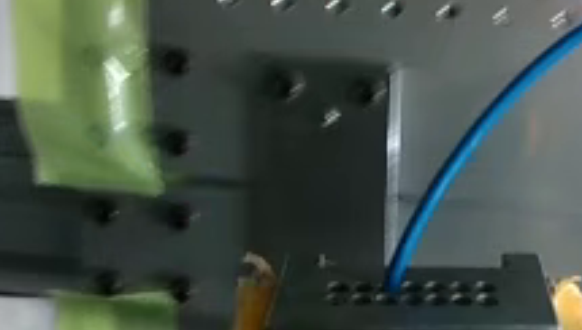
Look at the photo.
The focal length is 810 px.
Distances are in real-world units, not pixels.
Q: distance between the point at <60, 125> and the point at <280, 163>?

Just about 3.3 inches.

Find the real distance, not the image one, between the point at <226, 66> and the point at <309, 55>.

About 1.3 inches, straight-line.

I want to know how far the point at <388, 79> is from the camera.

The depth is 11.4 inches.

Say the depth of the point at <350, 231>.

I'd say 11.9 inches.

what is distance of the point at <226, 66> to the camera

It's about 12.1 inches away.

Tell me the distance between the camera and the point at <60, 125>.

12.7 inches.

